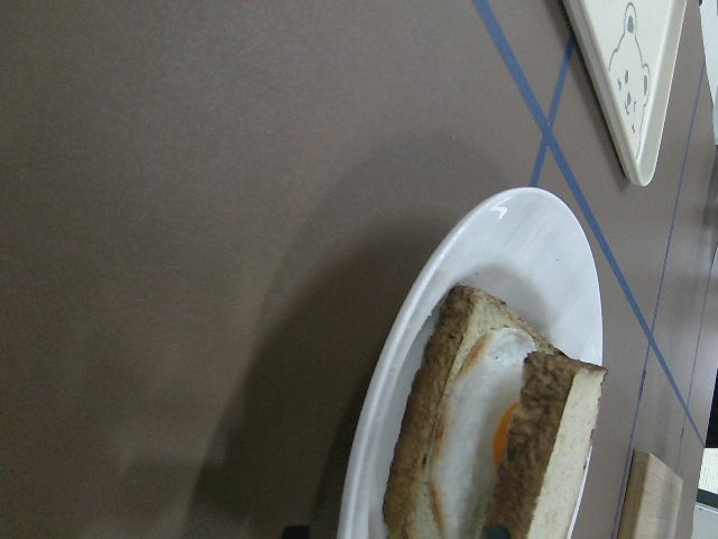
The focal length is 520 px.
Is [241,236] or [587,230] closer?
[241,236]

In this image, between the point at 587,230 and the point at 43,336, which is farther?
the point at 587,230

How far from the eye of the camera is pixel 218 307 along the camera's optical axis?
0.141 meters

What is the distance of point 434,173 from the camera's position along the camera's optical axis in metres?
0.216

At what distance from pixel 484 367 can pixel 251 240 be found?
0.111 metres

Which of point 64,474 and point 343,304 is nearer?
point 64,474

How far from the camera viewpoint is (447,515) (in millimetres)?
193

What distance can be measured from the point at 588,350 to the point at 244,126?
0.236 meters

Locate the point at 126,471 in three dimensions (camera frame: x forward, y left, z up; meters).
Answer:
(0.125, 0.056, -0.048)

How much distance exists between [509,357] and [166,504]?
5.75 inches

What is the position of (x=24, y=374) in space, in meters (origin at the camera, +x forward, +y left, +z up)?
(0.106, 0.069, -0.021)

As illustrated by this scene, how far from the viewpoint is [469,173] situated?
23.8cm

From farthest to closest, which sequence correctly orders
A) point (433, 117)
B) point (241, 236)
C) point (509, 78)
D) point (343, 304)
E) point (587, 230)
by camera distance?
point (587, 230) → point (509, 78) → point (433, 117) → point (343, 304) → point (241, 236)

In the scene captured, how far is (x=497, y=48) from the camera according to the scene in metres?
0.247

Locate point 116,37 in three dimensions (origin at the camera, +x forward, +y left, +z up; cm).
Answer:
(11.4, 5.3, 5.1)

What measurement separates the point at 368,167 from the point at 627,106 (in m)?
0.328

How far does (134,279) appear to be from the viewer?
0.122 metres

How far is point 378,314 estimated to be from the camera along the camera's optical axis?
19.6 centimetres

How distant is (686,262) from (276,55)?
0.752 m

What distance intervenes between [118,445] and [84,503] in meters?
0.014

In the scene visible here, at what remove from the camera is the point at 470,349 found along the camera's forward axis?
0.685ft

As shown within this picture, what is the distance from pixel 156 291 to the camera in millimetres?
127

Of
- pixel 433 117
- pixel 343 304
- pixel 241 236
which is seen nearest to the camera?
pixel 241 236
